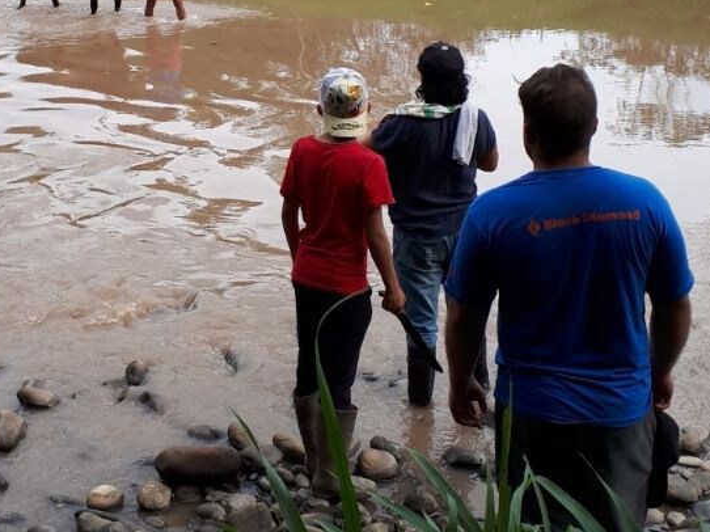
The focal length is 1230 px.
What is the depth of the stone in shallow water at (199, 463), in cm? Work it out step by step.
Endpoints: (154, 466), (244, 466)
Physical size: about 35.3 cm
Size in the image = 244 - 154 = 90 px
Depth = focal length * physical size / size in the image = 1230 * 35.3 / 90 = 482.4 cm
